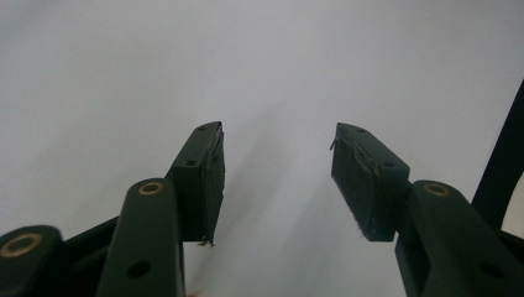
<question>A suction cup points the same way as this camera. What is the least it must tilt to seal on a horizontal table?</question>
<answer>16°</answer>
